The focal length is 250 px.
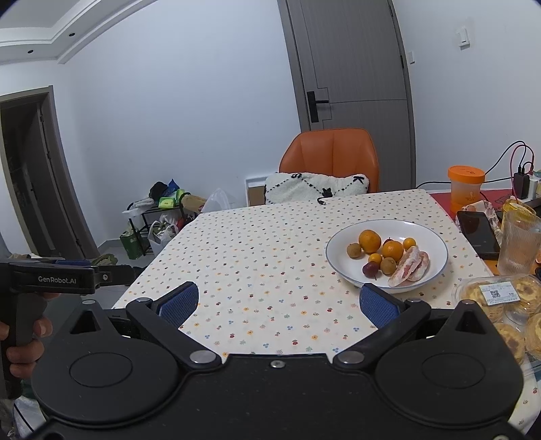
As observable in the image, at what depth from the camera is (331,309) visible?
0.337m

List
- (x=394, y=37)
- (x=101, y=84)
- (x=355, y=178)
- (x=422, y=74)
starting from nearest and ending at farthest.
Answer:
1. (x=355, y=178)
2. (x=422, y=74)
3. (x=394, y=37)
4. (x=101, y=84)

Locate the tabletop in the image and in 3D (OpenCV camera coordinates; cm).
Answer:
(264, 257), at (-2.8, 6.7, 49.7)

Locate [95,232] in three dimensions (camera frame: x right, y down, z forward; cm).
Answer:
(-212.5, 10.4, 236.7)

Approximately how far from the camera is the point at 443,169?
1297 mm

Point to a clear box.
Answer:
(507, 305)

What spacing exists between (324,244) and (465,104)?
1117 mm

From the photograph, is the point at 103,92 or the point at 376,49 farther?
the point at 103,92

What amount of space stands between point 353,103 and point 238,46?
967 millimetres

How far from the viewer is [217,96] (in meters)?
1.739

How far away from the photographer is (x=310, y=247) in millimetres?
500

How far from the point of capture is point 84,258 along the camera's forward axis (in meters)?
2.338

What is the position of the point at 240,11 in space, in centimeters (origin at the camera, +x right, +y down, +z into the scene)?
(-28.7, -162.4, 140.8)

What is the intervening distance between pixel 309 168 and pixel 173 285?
0.885 meters

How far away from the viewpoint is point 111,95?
5.817 ft

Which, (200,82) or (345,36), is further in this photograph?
(200,82)

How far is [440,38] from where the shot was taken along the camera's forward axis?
0.872 metres

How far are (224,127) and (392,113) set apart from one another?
1.298 metres

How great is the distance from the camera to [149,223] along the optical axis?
7.050ft
